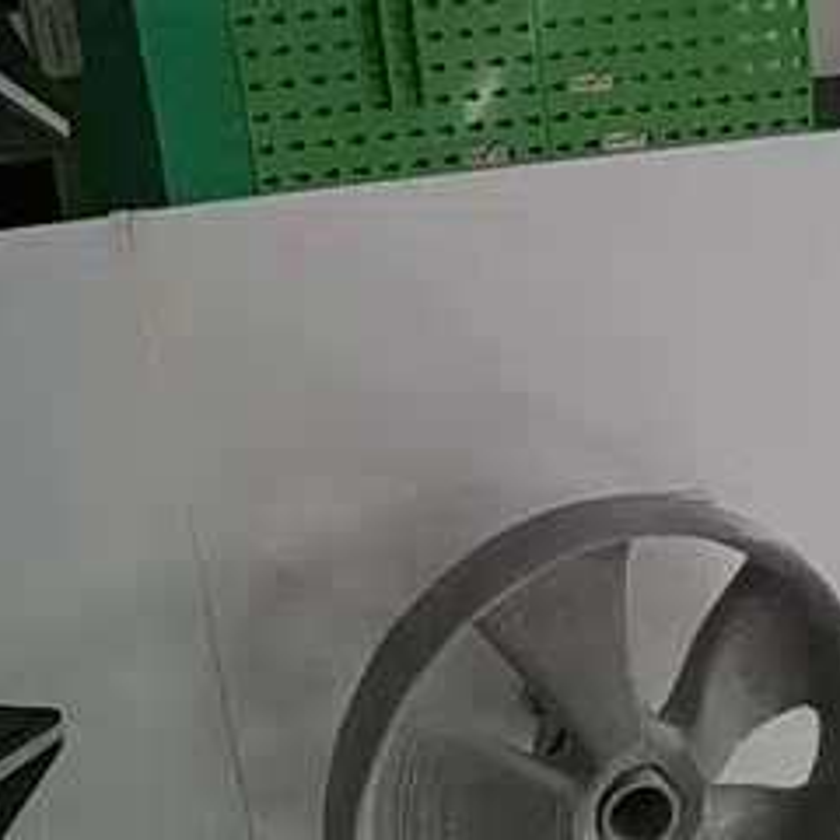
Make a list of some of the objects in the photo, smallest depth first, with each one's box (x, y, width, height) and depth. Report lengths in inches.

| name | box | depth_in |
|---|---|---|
| green perforated panel | [234, 0, 312, 192] | 45.6 |
| green perforated panel | [539, 0, 277, 158] | 47.8 |

